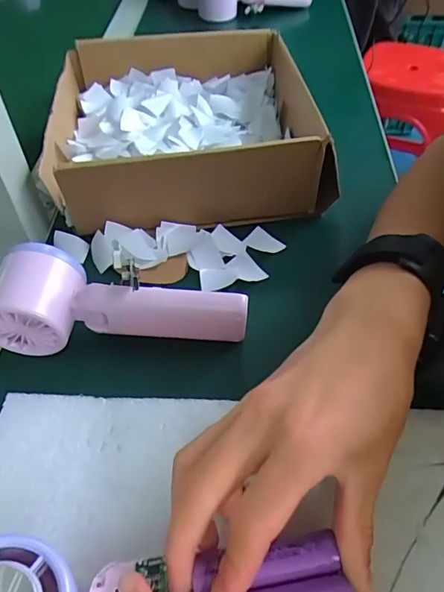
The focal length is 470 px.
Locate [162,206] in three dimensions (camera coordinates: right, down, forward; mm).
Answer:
(-47, -70, 371)

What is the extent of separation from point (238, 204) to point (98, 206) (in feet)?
0.355

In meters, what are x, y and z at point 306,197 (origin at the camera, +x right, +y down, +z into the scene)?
(0.068, -0.079, 0.380)

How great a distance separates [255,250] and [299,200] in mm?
55

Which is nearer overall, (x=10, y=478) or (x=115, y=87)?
(x=10, y=478)

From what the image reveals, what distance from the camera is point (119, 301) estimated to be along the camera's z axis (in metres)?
0.293

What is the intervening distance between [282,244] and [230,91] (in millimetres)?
195

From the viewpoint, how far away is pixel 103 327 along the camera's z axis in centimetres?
31.2

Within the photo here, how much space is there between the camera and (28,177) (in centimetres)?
35.7

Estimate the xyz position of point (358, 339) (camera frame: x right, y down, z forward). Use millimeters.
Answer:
(65, 21, 225)

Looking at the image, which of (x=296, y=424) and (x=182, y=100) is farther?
(x=182, y=100)

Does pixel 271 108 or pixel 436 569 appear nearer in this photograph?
pixel 436 569

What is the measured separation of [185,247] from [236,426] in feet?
0.663

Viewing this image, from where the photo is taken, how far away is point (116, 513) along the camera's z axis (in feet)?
0.807

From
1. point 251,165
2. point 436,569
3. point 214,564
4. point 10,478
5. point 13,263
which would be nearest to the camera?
point 214,564

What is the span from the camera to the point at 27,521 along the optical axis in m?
0.244

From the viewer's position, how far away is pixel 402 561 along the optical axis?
232mm

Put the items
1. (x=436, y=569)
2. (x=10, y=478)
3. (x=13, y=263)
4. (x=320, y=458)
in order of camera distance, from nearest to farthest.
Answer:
(x=320, y=458)
(x=436, y=569)
(x=10, y=478)
(x=13, y=263)

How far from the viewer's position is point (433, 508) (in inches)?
9.76

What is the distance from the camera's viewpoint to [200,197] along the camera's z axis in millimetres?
367

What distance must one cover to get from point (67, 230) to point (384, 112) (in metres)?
0.993

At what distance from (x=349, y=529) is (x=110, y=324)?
0.183 metres

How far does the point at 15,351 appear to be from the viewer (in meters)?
0.314
